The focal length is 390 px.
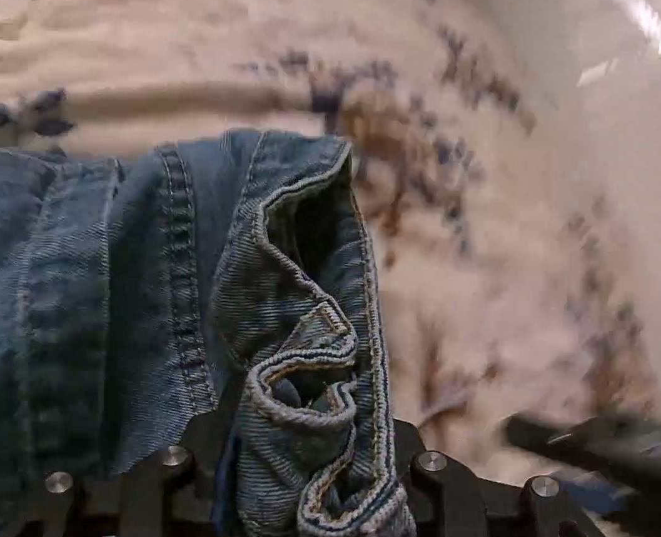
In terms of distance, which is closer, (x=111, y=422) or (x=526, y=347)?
(x=111, y=422)

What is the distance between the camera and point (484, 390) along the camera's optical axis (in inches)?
8.54

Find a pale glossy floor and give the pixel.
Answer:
[643,80]

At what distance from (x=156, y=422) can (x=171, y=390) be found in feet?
0.046

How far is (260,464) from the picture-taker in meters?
0.078

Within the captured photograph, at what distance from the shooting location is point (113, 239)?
12.9 centimetres

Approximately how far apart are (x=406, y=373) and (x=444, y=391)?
2.9 centimetres

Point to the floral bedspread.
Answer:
(186, 24)

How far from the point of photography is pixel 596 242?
406mm

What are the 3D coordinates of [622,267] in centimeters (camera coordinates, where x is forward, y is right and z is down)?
(43.9, 41.8, -0.7)

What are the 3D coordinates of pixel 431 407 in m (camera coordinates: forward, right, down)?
(0.194, 0.055, 0.074)

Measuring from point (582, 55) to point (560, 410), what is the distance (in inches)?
26.29

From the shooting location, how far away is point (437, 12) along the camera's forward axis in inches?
17.59

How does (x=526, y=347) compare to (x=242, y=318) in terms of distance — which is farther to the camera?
(x=526, y=347)

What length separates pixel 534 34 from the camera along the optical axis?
24.38 inches

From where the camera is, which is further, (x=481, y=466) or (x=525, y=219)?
(x=525, y=219)

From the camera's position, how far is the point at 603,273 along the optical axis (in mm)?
384

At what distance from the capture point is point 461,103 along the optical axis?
347 millimetres
